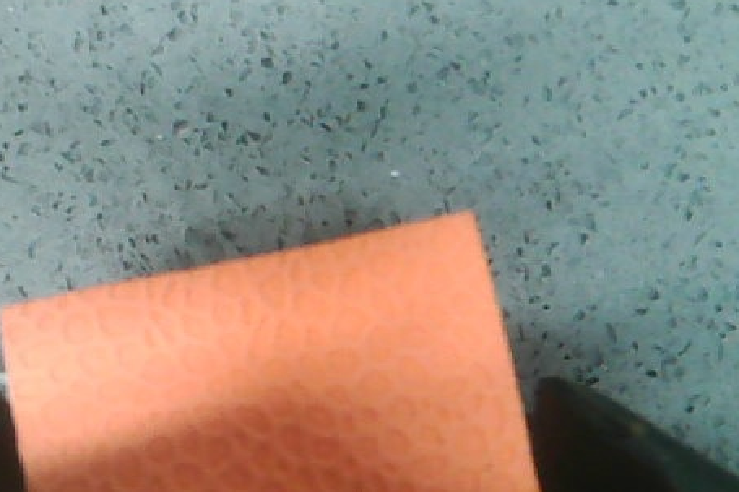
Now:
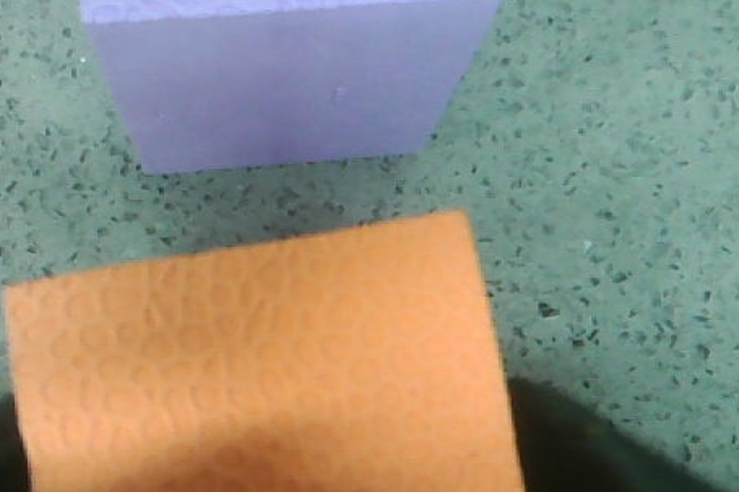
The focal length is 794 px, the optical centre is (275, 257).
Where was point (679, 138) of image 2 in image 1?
out of view
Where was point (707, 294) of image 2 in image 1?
out of view
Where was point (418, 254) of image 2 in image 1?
moved
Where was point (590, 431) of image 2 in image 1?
on the gripper
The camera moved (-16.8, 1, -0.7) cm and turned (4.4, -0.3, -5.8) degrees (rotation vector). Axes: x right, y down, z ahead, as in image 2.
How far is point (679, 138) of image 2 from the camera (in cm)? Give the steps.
In image 1: out of view, so can't triangulate
Depth by eye ~ 17.1 cm
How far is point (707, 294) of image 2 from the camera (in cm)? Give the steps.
In image 1: out of view, so can't triangulate
Depth by eye ~ 16.2 cm
